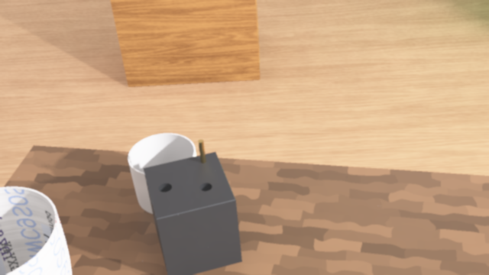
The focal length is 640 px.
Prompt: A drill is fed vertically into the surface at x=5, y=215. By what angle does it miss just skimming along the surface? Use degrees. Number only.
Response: 2

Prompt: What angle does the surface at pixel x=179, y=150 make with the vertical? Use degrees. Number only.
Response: 0

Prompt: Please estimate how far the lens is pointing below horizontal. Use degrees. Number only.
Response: 37

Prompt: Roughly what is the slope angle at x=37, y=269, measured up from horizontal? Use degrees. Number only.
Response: 90

